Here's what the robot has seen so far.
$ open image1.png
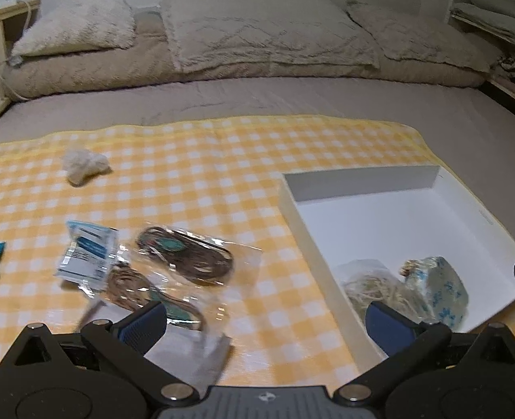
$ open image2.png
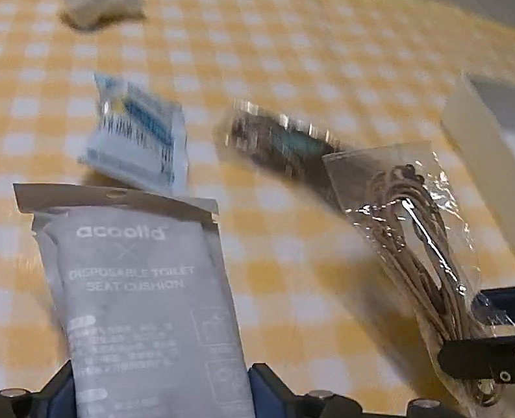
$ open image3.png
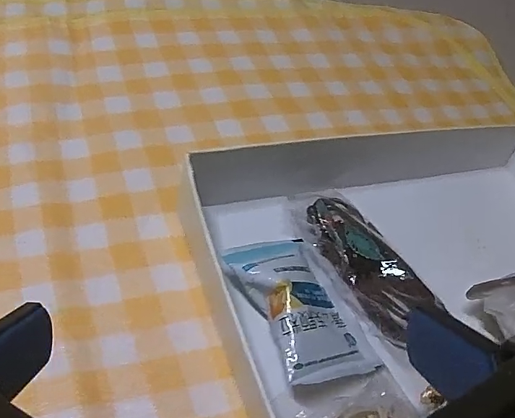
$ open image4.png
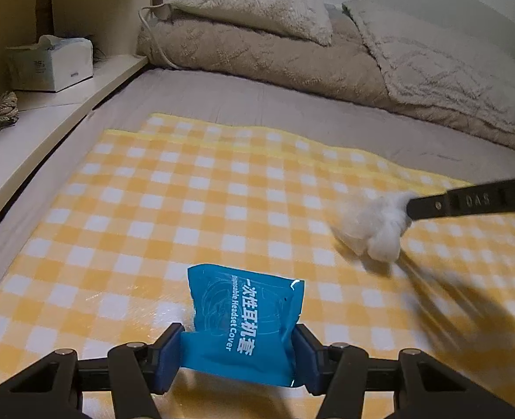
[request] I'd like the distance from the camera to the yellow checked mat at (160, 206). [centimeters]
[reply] The camera is 28.1 cm from the yellow checked mat at (160, 206).
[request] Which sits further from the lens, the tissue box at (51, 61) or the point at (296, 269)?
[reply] That's the tissue box at (51, 61).
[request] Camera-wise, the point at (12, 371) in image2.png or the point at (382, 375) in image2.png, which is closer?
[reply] Going with the point at (12, 371) in image2.png.
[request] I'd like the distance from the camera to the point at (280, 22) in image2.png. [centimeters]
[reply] The depth is 45.4 cm.
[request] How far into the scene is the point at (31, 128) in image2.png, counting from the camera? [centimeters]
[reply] The depth is 27.9 cm.
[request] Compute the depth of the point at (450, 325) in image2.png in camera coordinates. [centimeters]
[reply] Roughly 18.9 cm from the viewpoint.
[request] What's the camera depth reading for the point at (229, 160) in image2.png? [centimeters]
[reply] The camera is 30.9 cm from the point at (229, 160) in image2.png.
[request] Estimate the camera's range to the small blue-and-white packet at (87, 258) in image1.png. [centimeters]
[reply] The depth is 29.8 cm.
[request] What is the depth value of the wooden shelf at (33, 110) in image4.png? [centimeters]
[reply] The depth is 37.3 cm.
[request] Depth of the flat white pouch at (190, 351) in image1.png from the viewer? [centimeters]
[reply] Maybe 23.3 cm.
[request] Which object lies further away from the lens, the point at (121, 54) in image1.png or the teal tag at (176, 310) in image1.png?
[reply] Probably the point at (121, 54) in image1.png.
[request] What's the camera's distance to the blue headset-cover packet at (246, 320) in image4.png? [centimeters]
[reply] I'd estimate 13.4 cm.
